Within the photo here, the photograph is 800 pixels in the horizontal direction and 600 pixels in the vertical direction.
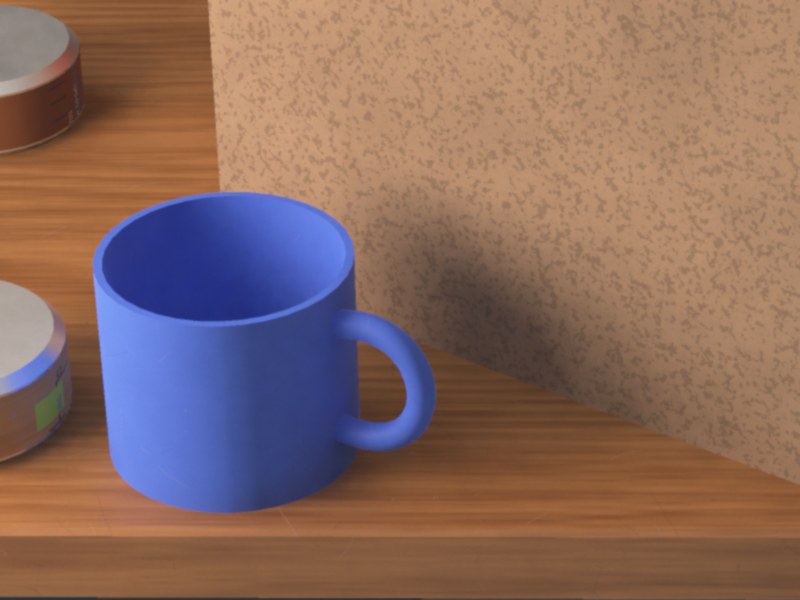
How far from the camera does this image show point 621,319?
39.17 inches

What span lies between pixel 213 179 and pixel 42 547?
0.248 m

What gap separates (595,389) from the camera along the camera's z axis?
101.8cm

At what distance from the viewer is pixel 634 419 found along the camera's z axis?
1013 millimetres

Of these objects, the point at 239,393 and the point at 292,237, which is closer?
the point at 239,393

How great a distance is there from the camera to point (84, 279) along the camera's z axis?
1.106 m

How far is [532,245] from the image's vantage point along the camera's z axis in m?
1.005

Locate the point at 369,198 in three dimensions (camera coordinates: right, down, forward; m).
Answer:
(-0.011, -0.038, 1.044)

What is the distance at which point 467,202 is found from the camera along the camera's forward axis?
3.328ft

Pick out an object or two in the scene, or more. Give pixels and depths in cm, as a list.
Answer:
- mug (247,377): 94.4 cm

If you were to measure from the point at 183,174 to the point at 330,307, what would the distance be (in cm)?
24.1

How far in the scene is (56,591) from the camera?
0.979m

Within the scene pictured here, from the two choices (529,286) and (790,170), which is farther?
(529,286)

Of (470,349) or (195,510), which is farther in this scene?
(470,349)

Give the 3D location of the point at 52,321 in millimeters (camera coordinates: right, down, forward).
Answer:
(-125, 8, 1014)

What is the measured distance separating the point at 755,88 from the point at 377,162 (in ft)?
0.566

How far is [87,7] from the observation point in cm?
131.4

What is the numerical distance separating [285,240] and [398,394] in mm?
73
